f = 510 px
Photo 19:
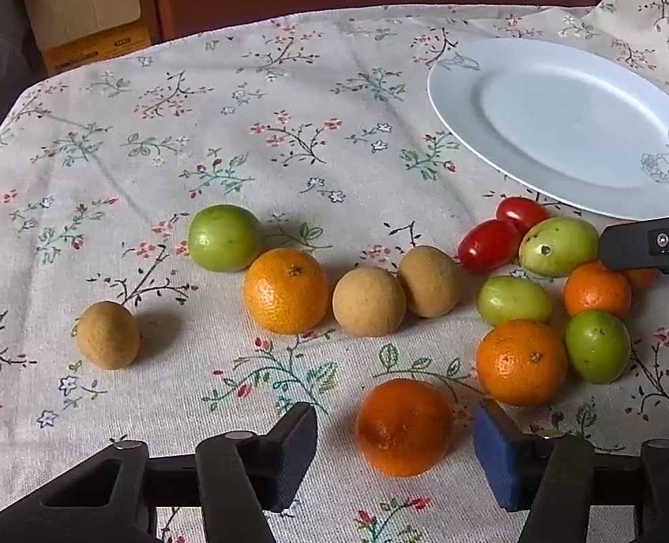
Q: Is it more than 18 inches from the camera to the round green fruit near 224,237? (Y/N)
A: N
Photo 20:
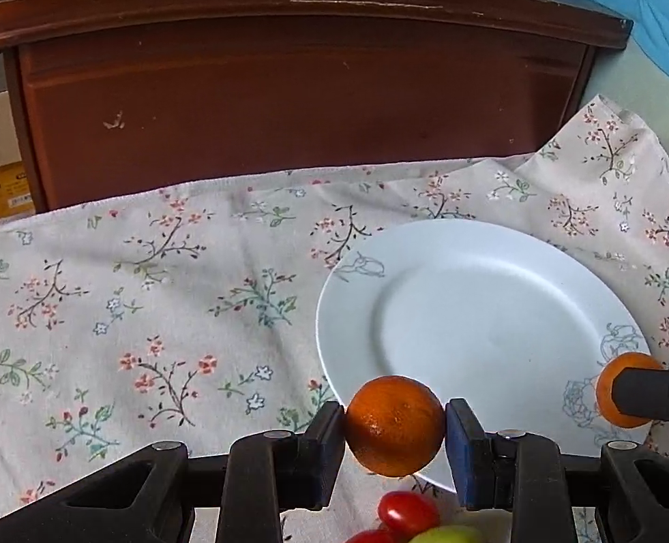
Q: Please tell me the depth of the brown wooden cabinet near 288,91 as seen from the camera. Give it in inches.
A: Around 13 inches
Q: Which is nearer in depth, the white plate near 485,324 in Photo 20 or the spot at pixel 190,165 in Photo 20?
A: The white plate near 485,324 in Photo 20
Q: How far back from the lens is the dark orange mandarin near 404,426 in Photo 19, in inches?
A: Around 6 inches
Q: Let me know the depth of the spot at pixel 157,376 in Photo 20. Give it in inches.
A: Around 10 inches
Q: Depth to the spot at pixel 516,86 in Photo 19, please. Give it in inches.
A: Around 13 inches
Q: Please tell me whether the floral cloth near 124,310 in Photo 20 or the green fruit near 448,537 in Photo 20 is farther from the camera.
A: The floral cloth
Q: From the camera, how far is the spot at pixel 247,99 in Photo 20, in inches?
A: Around 13 inches
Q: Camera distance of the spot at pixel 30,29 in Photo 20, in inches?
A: Around 9 inches
